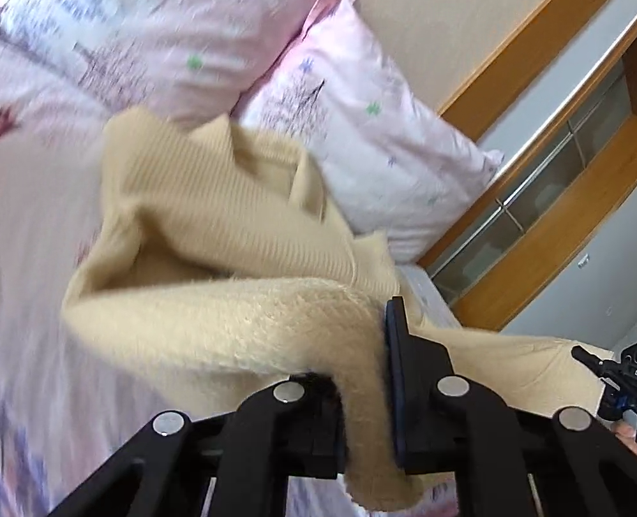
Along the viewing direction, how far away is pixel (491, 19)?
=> 70.4 centimetres from the camera.
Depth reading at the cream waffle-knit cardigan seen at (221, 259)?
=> The camera is 33.5 centimetres from the cream waffle-knit cardigan seen at (221, 259).
